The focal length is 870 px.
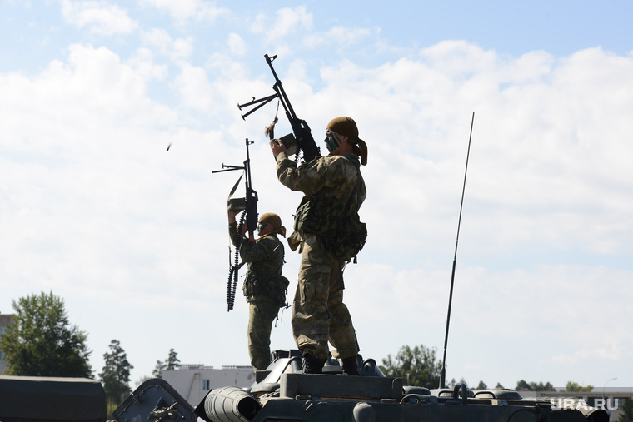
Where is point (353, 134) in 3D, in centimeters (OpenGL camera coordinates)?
(31, 64, -723)

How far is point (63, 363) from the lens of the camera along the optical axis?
56625 millimetres

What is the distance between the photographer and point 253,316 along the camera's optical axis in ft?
39.2

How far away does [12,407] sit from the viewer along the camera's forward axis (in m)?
17.2

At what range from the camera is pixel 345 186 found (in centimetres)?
685

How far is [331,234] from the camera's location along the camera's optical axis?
673cm

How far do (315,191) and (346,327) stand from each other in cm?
114

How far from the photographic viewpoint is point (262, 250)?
11867 millimetres

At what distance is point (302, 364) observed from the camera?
21.8ft

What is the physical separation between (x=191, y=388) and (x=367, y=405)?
37.3 meters

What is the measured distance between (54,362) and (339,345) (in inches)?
2126

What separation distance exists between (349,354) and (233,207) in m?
5.22

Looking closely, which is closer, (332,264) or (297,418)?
(297,418)

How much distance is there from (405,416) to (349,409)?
0.43 metres

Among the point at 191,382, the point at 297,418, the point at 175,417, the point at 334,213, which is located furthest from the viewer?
the point at 191,382

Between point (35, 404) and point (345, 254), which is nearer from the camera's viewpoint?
point (345, 254)

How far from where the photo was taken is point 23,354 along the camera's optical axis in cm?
5716

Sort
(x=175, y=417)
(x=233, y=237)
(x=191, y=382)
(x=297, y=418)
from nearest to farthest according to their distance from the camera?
(x=297, y=418)
(x=175, y=417)
(x=233, y=237)
(x=191, y=382)

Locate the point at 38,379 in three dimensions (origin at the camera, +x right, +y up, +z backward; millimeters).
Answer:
(-5681, -3458, -17719)

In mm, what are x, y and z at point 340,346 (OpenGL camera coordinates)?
(193, -1101, -7027)

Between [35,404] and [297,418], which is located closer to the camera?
[297,418]

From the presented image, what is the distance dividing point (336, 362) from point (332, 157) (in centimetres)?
208

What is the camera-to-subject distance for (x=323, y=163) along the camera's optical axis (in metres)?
6.81
